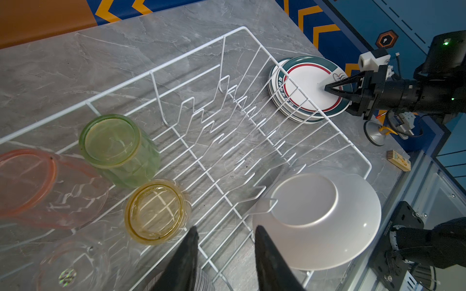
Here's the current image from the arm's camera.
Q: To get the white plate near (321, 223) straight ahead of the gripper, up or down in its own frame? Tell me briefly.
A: Go down.
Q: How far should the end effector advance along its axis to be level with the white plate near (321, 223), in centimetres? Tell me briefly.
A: Still 7.7 centimetres.
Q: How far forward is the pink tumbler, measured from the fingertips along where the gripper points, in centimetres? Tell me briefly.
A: Roughly 6.9 centimetres.
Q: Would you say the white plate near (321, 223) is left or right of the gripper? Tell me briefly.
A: I'd say right.
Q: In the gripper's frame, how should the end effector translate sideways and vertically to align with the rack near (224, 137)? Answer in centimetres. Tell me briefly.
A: Go 0.3 centimetres to the left and 6.1 centimetres down.
